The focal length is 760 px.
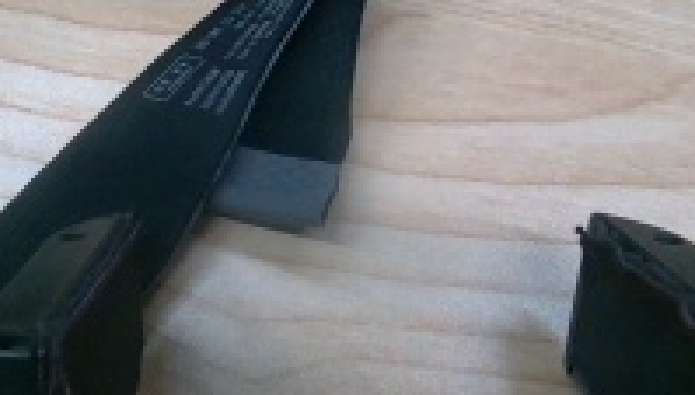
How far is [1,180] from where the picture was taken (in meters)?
0.12

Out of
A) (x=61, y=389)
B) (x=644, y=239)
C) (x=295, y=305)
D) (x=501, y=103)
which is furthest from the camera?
(x=501, y=103)

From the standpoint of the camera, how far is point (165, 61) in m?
0.13

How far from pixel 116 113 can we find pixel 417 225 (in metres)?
0.05

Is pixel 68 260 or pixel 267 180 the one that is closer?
pixel 68 260

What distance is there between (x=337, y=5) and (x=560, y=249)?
0.190ft

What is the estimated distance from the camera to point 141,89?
126 mm

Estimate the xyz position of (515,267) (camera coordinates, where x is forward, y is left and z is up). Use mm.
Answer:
(118, -25, -11)

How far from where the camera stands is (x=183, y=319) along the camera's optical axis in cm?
11.0

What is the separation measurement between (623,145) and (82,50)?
0.315ft

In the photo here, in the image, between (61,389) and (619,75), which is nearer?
(61,389)

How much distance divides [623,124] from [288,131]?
2.26 inches

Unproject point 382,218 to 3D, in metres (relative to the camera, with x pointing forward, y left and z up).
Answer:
(0.121, -0.005, -0.003)

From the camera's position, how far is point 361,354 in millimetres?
109

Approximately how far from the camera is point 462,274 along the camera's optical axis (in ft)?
0.38

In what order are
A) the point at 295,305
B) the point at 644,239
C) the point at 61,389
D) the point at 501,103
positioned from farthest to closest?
the point at 501,103 → the point at 295,305 → the point at 644,239 → the point at 61,389

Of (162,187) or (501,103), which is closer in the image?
(162,187)

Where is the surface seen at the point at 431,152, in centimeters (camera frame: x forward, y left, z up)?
(12.9, -1.4, 0.7)

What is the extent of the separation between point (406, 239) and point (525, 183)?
0.89 inches

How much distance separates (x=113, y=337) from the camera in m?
0.08

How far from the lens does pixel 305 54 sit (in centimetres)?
13.3

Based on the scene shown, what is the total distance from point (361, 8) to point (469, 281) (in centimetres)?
5.4

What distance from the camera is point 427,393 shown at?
107mm
